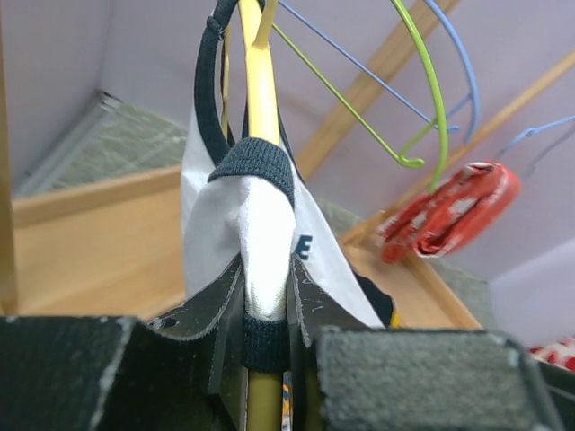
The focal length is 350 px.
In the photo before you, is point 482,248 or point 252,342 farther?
point 482,248

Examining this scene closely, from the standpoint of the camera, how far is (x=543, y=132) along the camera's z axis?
73.0cm

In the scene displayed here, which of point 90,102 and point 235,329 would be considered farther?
point 90,102

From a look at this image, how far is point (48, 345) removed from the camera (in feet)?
0.11

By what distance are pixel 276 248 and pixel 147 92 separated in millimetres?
763

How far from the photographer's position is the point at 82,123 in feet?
2.26

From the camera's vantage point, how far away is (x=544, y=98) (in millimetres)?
678

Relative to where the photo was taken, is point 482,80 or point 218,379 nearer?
point 218,379

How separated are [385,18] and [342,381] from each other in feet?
2.31

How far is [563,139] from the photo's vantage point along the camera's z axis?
736 millimetres

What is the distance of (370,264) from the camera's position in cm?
84.4

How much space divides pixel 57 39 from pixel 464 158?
0.80 m

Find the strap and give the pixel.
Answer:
(206,90)

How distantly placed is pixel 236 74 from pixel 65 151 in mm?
360

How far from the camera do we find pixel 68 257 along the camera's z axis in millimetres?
513

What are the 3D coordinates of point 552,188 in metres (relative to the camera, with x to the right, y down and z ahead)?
(0.631, -0.070, 0.825)

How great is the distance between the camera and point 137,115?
0.75 meters

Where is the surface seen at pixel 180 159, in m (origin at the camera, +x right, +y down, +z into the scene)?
(-0.224, -0.123, 0.743)
